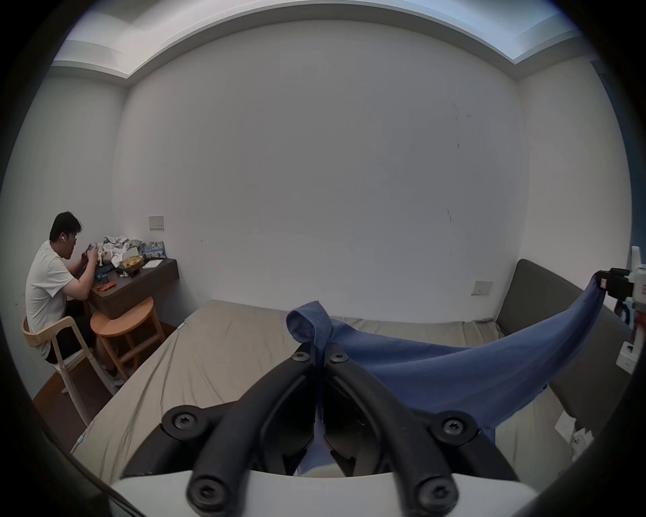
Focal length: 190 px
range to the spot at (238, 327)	883 mm
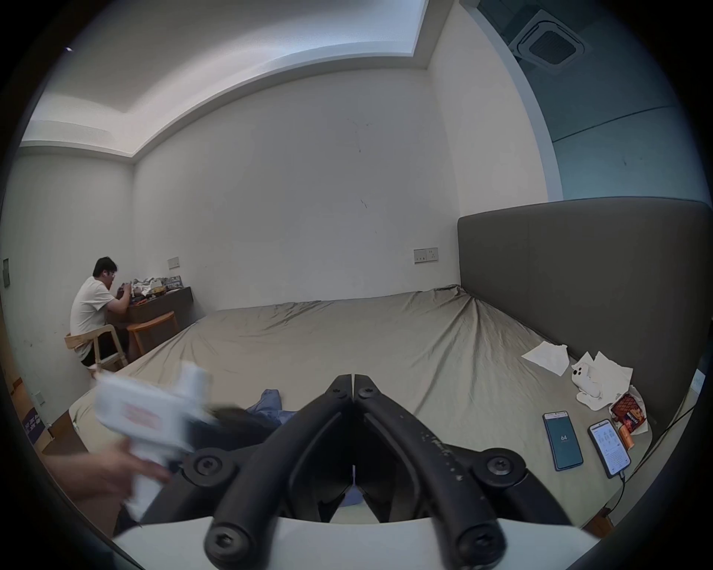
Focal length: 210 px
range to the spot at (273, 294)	1513 mm
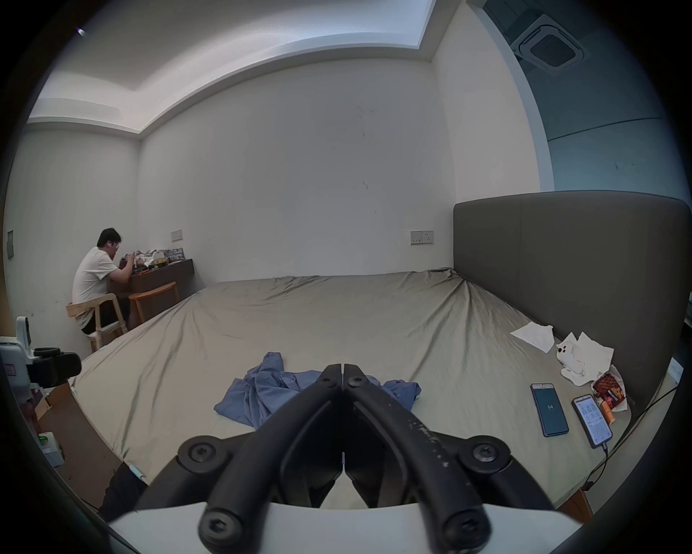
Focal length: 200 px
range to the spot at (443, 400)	373 mm
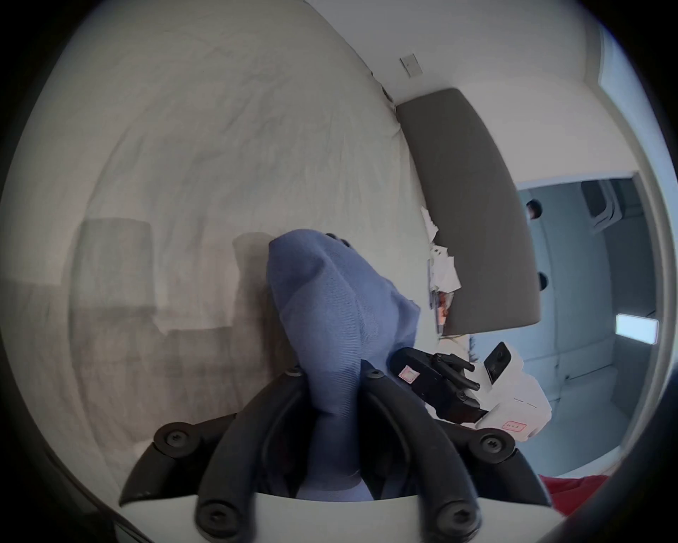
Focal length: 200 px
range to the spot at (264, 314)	113 mm
